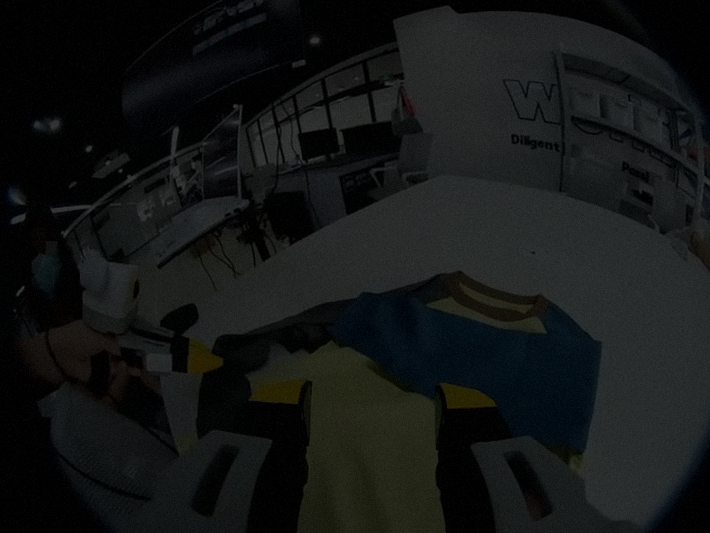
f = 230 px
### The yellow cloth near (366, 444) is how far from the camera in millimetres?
I'd estimate 161 millimetres.

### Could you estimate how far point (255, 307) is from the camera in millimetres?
The camera is 351 millimetres from point (255, 307).

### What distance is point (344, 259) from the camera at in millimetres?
Roughly 435 millimetres from the viewpoint.

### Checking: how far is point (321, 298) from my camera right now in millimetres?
345 millimetres or so.

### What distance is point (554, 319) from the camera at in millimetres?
223 millimetres or so.

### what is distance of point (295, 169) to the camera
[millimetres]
Roughly 2342 millimetres.

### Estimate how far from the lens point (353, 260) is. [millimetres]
Depth: 427 millimetres.

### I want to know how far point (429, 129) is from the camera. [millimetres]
Approximately 2231 millimetres.

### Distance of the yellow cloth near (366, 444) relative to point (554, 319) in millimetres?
The distance is about 257 millimetres.

